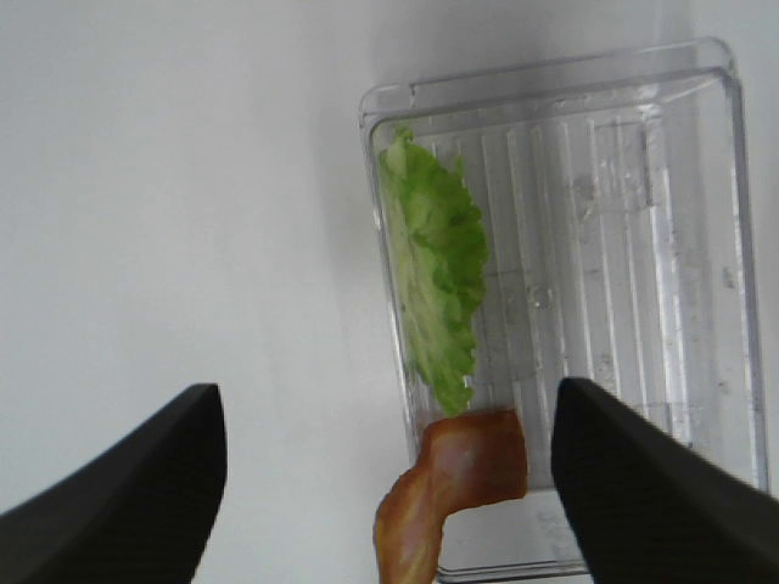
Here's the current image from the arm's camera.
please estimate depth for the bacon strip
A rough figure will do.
I'd estimate 27 cm.
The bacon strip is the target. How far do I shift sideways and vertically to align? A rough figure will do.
Move 4 cm to the right and 11 cm down to align with the bacon strip.
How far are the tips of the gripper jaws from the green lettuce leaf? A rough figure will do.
8 cm, roughly.
